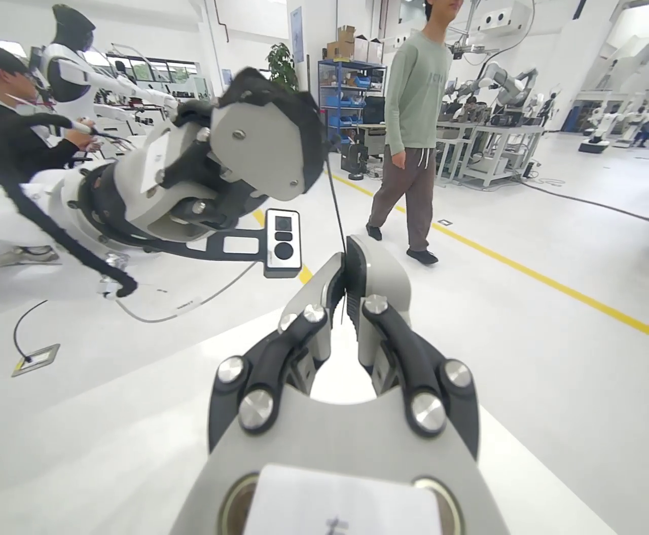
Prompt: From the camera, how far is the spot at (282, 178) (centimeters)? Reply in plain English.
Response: The spot at (282, 178) has a depth from the camera of 12.8 centimeters.

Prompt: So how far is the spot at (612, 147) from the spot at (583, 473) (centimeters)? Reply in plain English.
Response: The distance from the spot at (612, 147) to the spot at (583, 473) is 775.6 centimeters.

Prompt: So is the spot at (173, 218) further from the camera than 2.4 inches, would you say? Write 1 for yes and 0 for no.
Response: 1

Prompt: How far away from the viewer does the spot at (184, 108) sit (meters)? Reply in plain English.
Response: From the viewpoint of this photo, the spot at (184, 108) is 0.127 meters away.

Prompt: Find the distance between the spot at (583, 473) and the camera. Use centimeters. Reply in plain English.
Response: From the viewpoint of this photo, the spot at (583, 473) is 79.5 centimeters away.

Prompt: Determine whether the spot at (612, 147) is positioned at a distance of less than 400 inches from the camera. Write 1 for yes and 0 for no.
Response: 1

